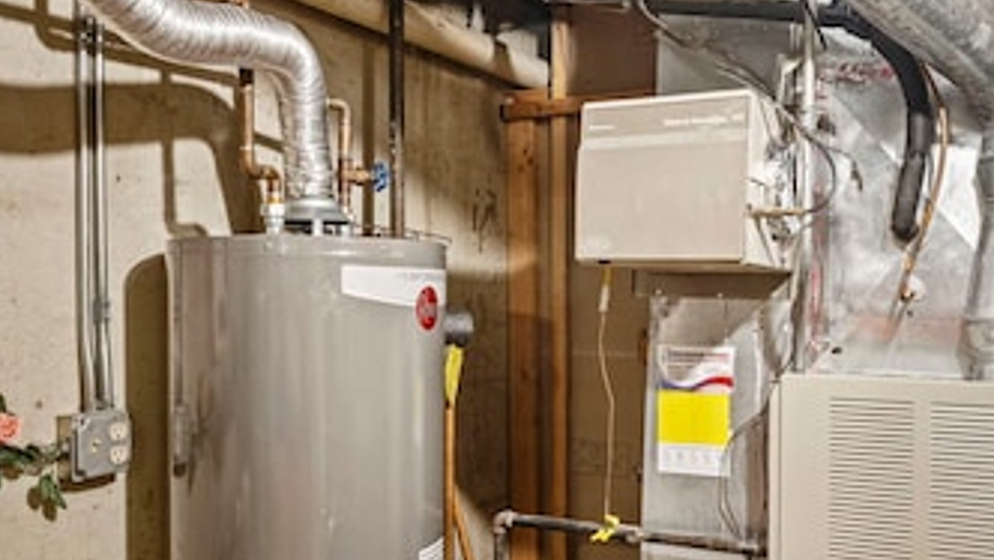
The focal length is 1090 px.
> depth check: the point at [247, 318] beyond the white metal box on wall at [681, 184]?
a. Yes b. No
b. No
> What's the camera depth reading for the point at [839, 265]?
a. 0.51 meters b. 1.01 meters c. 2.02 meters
c. 2.02 meters
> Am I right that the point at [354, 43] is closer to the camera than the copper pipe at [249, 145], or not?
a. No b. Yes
a. No
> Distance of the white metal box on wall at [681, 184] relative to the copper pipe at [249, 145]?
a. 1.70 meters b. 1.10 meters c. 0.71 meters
c. 0.71 meters
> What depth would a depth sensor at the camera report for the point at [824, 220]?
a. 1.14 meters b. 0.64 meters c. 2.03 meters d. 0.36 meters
c. 2.03 meters
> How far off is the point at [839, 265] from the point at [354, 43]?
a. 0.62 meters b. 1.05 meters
b. 1.05 meters
